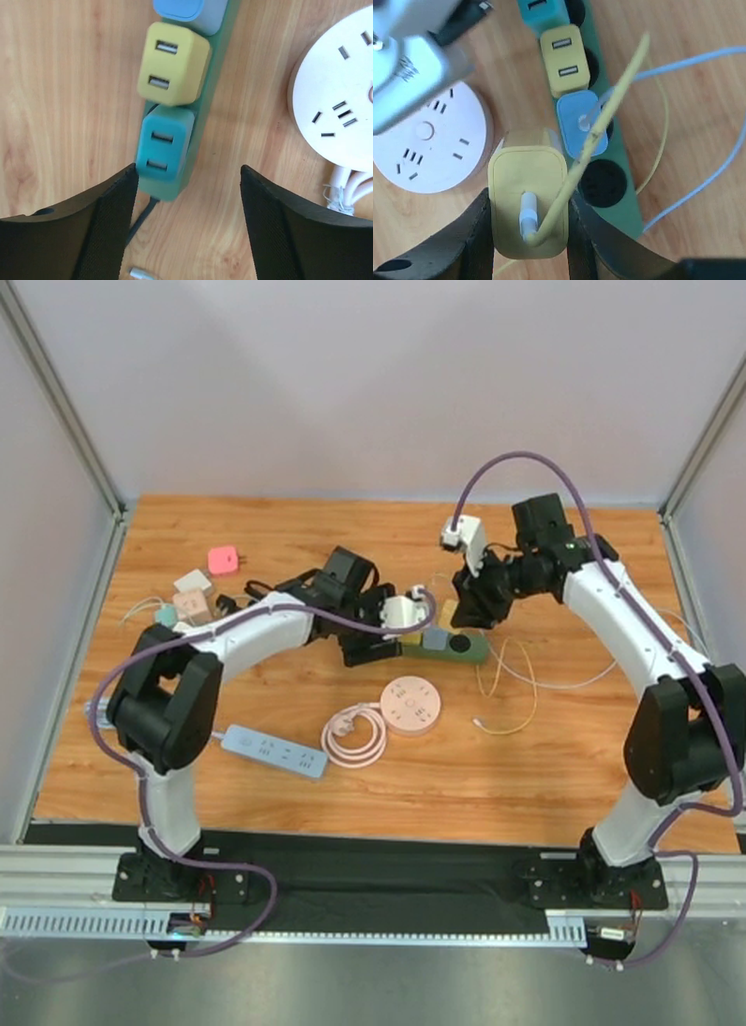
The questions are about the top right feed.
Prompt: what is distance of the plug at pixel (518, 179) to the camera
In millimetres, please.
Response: 122 millimetres.

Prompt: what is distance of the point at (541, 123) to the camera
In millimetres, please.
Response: 309 millimetres.

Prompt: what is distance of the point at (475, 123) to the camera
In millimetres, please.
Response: 280 millimetres.

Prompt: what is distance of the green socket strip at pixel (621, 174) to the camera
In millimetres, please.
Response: 276 millimetres.

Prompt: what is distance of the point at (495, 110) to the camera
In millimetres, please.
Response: 310 millimetres.

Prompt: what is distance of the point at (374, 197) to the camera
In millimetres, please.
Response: 311 millimetres.

